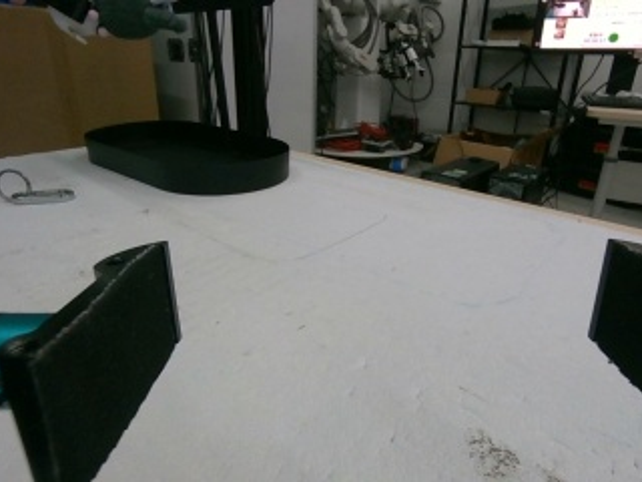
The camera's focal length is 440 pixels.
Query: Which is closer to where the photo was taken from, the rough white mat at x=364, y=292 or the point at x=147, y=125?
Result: rough white mat at x=364, y=292
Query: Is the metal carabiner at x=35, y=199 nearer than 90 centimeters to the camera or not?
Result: yes
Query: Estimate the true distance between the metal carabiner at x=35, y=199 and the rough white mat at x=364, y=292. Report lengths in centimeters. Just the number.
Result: 32.3
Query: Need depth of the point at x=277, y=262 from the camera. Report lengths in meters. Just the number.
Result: 0.299
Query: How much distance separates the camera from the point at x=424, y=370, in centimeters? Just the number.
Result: 19.9
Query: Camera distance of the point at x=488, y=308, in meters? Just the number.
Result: 0.247
